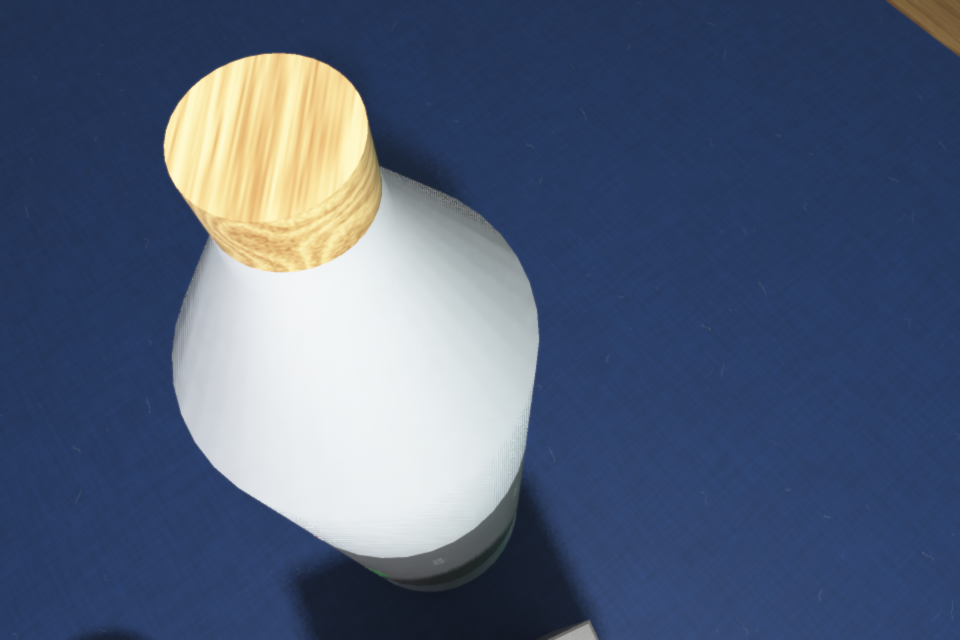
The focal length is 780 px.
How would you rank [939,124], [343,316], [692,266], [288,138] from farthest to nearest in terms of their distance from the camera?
[939,124] > [692,266] > [343,316] > [288,138]

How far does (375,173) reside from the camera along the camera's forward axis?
12.2 cm

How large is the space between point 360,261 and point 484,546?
0.200 m

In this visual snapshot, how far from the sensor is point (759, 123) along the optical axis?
0.488 meters

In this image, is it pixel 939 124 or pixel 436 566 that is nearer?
pixel 436 566

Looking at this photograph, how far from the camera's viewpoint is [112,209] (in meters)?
0.474

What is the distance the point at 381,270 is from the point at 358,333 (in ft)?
0.040

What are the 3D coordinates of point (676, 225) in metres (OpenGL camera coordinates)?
(0.116, 0.056, -0.461)

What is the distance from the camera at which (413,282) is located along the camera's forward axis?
143 mm

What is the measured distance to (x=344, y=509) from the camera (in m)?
0.168

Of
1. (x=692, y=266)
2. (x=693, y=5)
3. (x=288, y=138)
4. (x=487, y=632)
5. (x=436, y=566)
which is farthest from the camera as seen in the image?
(x=693, y=5)

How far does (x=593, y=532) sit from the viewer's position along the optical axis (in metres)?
0.394

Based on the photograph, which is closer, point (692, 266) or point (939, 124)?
point (692, 266)

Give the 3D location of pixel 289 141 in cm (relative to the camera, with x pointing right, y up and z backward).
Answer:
(-2.8, 2.6, -11.4)

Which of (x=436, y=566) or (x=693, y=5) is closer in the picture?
(x=436, y=566)

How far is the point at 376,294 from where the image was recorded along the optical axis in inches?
5.39

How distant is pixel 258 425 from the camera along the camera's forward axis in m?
0.156

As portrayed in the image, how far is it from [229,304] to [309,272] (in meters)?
0.024

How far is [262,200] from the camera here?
0.362ft

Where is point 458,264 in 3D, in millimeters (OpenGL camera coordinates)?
(-4, 11, -157)

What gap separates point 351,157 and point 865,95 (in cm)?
47.9

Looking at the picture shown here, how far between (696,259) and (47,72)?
437mm

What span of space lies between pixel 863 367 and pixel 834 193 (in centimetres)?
11.1
